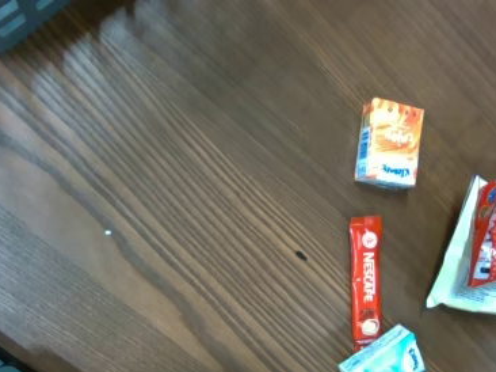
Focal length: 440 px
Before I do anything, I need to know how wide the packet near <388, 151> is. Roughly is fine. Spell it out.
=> Five centimetres.
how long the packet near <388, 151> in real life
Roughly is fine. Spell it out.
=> Eight centimetres.
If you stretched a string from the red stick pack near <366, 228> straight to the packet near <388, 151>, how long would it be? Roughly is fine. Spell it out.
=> Seven centimetres.
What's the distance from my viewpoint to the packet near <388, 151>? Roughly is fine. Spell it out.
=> Forty centimetres.
